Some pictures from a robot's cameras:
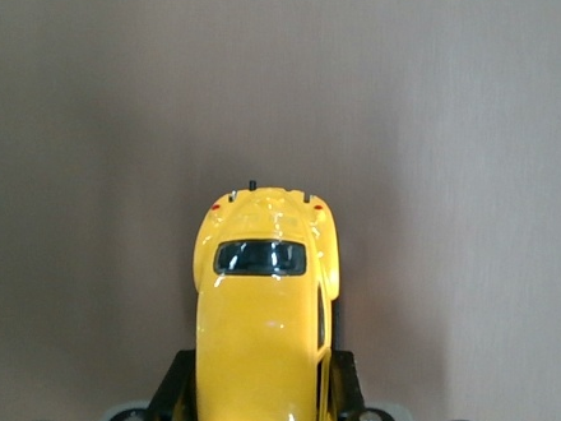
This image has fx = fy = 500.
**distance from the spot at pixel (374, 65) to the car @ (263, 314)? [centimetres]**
8.9 cm.

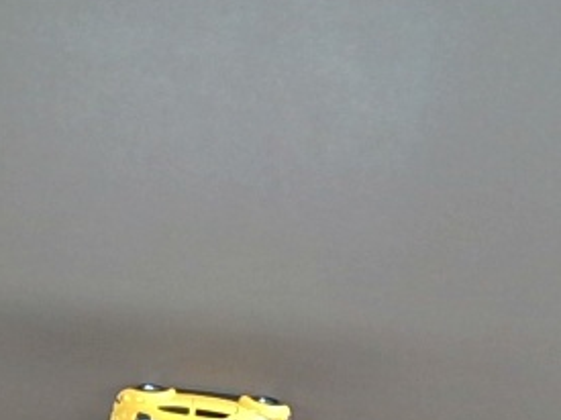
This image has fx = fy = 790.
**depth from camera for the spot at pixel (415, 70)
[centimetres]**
46.7 cm.

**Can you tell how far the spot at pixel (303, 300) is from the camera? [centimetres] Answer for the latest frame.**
46.7 cm.

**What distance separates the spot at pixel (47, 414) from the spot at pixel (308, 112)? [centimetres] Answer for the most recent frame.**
23.5 cm.

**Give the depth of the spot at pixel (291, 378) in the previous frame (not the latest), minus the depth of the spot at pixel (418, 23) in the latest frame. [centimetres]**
-33.6 cm.

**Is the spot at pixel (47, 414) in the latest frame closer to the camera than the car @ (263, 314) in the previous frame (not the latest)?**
No.

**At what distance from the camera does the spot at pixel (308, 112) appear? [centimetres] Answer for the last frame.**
46.2 cm.

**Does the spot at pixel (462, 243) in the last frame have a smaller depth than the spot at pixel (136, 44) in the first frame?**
No.

